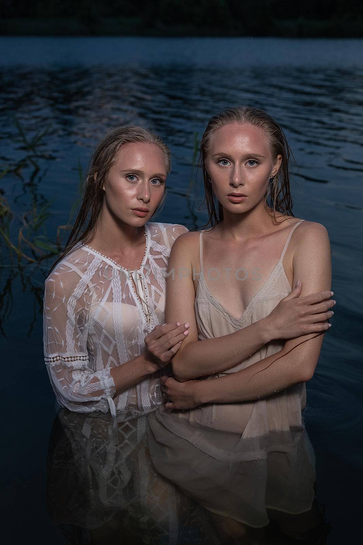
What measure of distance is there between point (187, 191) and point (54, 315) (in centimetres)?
621

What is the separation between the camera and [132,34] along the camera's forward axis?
5847 cm

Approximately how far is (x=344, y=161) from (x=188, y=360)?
338 inches

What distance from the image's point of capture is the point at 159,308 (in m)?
3.09

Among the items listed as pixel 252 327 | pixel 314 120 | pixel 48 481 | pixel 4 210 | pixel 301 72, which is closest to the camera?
pixel 252 327

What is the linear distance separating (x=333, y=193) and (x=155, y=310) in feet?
20.3

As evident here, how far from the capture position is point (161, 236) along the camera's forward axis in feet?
10.9

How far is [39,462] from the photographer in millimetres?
3441

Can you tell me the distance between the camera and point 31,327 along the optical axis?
5.11 m

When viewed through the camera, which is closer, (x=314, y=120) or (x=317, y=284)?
(x=317, y=284)

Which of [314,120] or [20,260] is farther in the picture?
[314,120]

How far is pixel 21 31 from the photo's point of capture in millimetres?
54031

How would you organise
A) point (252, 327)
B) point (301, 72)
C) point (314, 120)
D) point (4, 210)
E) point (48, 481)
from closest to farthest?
point (252, 327) → point (48, 481) → point (4, 210) → point (314, 120) → point (301, 72)

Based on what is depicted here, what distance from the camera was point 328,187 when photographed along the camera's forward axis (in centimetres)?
889

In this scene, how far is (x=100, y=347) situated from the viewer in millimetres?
3062

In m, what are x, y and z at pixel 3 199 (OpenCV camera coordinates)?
(-2.05, -0.84, 6.60)

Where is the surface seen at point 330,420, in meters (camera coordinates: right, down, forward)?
(0.98, 0.97, 3.78)

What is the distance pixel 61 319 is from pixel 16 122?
4.94 metres

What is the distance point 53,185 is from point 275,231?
23.5 feet

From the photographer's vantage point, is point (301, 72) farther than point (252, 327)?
Yes

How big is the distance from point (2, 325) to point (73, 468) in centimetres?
227

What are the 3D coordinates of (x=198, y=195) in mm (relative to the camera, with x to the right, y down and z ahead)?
(273, -1242, 9219)

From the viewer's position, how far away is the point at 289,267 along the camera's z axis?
107 inches
